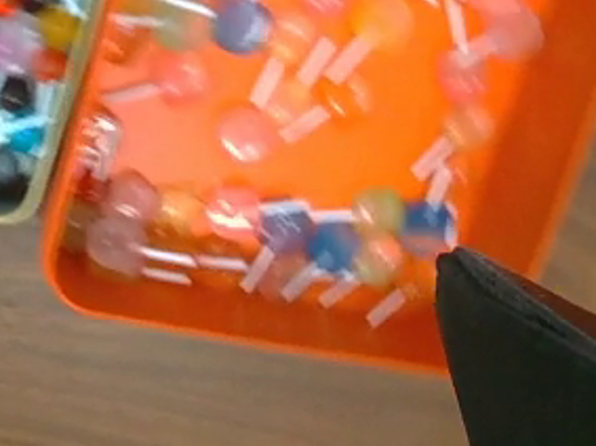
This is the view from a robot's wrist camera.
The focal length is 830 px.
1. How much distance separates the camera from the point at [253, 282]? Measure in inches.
Roughly 13.6 inches.
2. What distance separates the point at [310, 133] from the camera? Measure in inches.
Roughly 13.5 inches.
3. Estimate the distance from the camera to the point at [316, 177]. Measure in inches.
Roughly 13.8 inches.
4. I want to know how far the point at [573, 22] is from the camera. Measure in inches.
Roughly 13.2 inches.
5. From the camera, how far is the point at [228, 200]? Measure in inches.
Roughly 13.3 inches.
